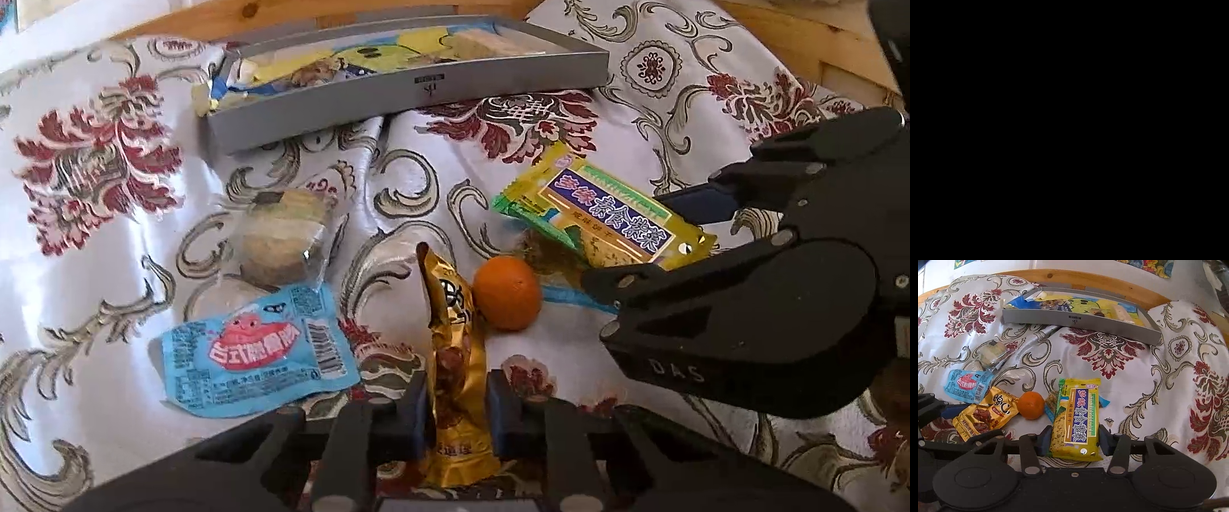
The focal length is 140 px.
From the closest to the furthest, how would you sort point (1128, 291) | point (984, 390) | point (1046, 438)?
point (1046, 438) → point (984, 390) → point (1128, 291)

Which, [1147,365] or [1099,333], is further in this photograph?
[1099,333]

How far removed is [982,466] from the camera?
0.163 ft

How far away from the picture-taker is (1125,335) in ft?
0.88

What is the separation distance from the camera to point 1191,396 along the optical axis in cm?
16.6

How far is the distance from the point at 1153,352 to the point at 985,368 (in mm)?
322

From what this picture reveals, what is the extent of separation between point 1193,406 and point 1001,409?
0.883ft

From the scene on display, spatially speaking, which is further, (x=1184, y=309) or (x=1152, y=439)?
(x=1184, y=309)

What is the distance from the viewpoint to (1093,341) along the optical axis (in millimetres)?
254

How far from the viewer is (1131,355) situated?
0.785ft

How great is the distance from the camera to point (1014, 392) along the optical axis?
0.681 ft

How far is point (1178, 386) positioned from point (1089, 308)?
315 millimetres

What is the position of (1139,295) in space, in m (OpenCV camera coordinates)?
(0.223, -0.340, 0.386)

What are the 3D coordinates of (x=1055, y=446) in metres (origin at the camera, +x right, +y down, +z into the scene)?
(-0.018, 0.049, 0.126)

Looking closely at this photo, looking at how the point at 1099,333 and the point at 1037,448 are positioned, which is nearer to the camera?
the point at 1037,448

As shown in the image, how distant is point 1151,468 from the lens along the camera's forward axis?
5.2 cm

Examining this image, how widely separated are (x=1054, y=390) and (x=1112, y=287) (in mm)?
425

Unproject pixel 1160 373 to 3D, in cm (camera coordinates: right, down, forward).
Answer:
(15.5, -3.6, 23.0)

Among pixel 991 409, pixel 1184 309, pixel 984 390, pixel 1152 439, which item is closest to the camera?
pixel 1152 439

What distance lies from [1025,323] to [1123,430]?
30.6 centimetres

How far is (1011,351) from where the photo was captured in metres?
0.22

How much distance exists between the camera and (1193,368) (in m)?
0.19

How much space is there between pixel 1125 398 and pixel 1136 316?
327 mm
